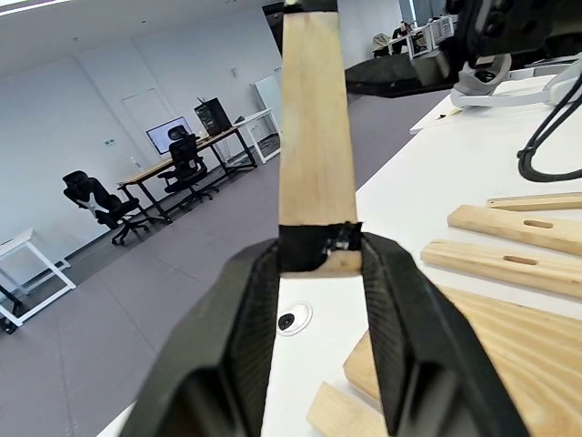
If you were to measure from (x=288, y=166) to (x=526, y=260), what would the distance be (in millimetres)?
307

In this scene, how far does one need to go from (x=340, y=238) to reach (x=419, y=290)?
0.036m

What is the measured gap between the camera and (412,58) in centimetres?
17.4

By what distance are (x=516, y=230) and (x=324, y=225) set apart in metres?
0.340

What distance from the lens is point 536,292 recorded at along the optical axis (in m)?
0.272

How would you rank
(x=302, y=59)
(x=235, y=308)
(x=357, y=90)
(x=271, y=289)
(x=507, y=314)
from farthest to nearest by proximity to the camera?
(x=507, y=314) > (x=357, y=90) > (x=302, y=59) > (x=271, y=289) > (x=235, y=308)

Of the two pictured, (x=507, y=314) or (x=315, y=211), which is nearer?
(x=315, y=211)

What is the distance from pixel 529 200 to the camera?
14.92 inches

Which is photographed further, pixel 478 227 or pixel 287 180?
pixel 478 227

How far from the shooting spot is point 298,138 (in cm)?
11.3

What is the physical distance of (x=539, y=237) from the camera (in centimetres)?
31.0

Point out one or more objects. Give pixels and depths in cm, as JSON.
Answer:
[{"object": "leg", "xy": [315, 119], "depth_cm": 11.6}]

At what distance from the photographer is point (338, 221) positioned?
0.097 metres

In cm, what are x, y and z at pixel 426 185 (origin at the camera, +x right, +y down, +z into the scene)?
(24.1, -9.5, 55.9)

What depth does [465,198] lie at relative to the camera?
0.468 metres

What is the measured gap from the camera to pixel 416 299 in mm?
64

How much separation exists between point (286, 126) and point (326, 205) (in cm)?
4.1

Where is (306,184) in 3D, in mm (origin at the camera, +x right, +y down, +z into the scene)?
(-1, -18, 105)
